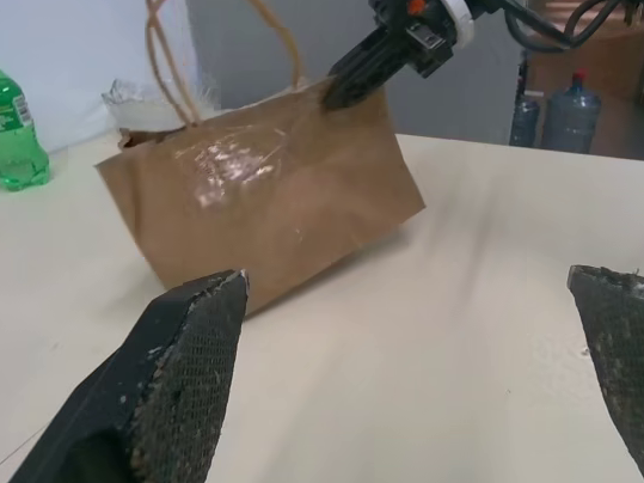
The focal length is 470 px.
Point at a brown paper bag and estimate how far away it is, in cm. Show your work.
Position in the image: (276, 187)
Opposite edges: (139, 245), (385, 103)
Apparent span = √((385 − 139)² + (245 − 103)²) = 284 px
Real span ≈ 21.2 cm
Depth = focal length × real span ÷ apparent span = 470 × 21.2 ÷ 284 = 35.1 cm
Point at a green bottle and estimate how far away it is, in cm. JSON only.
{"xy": [19, 159], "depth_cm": 52.0}
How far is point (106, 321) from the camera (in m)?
0.330
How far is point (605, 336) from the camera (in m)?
0.088
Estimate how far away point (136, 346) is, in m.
0.067
